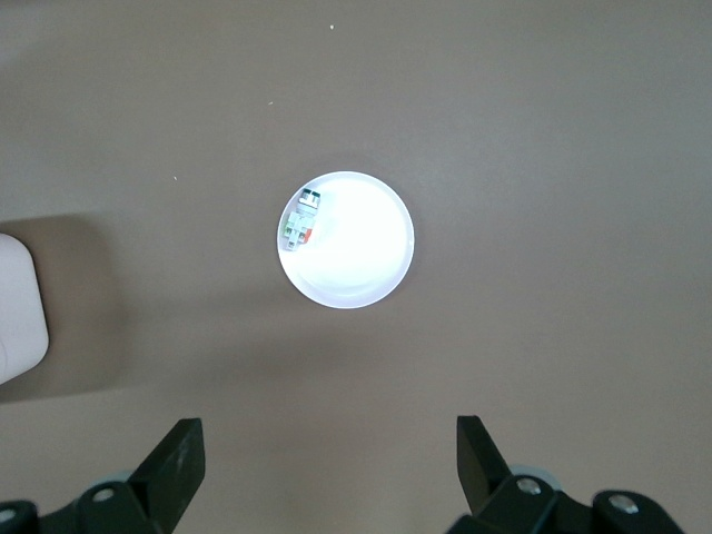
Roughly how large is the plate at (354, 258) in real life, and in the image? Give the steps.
Real span ≈ 18.4 cm
Edge pixels: (277, 239), (414, 239)
Span in pixels = 414 − 277 = 137 px
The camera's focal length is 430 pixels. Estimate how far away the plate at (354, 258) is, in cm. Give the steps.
Distance = focal length × real span ÷ span in pixels = 430 × 18.4 ÷ 137 = 57.8 cm
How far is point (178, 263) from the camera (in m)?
0.603
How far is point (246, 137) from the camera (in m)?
0.584
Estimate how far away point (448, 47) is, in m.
0.568
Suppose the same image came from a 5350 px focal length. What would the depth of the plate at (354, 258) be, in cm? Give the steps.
Distance = focal length × real span ÷ span in pixels = 5350 × 18.4 ÷ 137 = 718.5 cm
